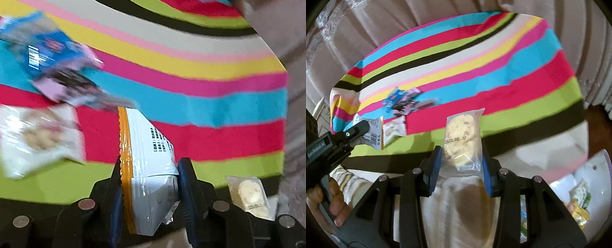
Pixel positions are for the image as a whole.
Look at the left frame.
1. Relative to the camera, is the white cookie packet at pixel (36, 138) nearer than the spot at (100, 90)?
yes
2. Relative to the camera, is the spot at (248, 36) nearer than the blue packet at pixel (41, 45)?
no
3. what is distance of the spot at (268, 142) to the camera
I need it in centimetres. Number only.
39.9
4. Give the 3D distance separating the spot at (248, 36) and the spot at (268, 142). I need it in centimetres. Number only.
27.2
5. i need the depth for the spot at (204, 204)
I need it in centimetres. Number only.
8.2
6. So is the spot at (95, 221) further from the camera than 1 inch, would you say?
yes
